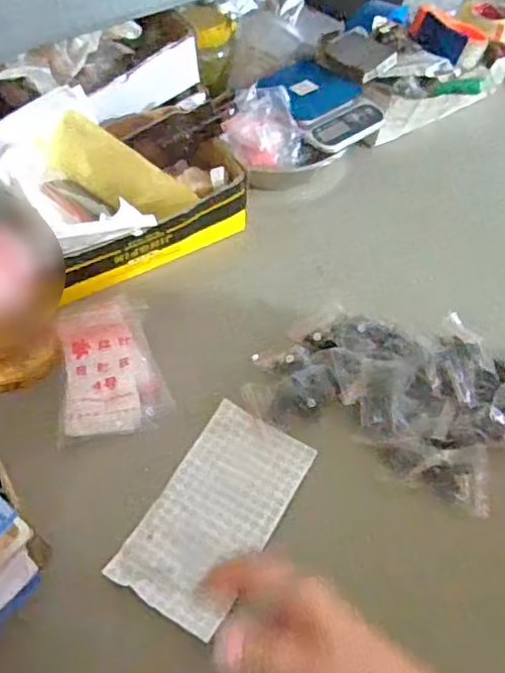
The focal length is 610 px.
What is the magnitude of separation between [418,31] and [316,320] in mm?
665

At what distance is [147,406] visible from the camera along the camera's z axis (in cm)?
71.3

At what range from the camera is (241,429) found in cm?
71.0

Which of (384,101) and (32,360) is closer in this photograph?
(32,360)

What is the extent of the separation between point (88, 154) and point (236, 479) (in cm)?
49.9

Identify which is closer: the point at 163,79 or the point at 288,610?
the point at 288,610

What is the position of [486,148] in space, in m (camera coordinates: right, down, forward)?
(0.524, -0.423, 1.368)

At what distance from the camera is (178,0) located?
944 mm

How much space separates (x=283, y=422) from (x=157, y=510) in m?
0.174

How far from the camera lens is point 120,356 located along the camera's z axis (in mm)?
746

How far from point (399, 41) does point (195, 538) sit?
3.023 ft

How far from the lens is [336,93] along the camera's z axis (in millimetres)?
1002

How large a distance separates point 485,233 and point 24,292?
114.5 centimetres

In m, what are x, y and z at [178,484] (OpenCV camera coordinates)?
(-0.082, 0.163, 0.676)

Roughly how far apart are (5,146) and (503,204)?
1082 mm

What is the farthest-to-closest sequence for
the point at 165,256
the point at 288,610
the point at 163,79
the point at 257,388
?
the point at 163,79
the point at 165,256
the point at 257,388
the point at 288,610

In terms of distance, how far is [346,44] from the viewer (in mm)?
1059

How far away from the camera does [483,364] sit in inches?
28.77

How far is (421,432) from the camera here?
0.700 m

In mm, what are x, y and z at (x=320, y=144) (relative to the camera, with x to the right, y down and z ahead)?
(106, -303, 949)

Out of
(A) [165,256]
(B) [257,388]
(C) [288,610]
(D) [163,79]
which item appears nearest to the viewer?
(C) [288,610]

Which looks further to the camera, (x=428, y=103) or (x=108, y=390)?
(x=428, y=103)

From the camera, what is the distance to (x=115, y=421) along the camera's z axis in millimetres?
699
